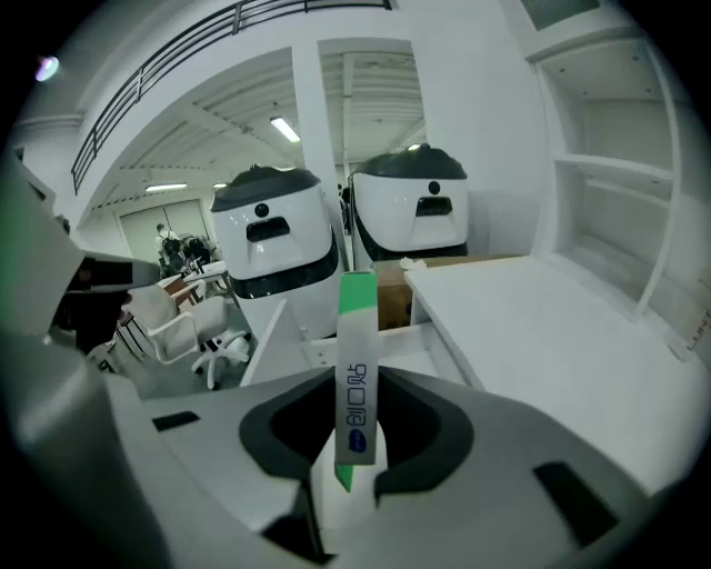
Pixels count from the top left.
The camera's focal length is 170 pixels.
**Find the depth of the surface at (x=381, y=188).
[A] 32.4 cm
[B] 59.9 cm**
[B] 59.9 cm

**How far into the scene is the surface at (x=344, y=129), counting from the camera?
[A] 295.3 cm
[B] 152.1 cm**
[A] 295.3 cm

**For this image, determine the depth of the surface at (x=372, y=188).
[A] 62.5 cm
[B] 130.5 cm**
[A] 62.5 cm

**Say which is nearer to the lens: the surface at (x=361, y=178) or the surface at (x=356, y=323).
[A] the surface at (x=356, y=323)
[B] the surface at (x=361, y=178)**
[A] the surface at (x=356, y=323)

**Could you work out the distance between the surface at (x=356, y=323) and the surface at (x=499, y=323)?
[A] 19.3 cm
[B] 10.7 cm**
[A] 19.3 cm

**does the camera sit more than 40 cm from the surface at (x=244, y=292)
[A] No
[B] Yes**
[B] Yes

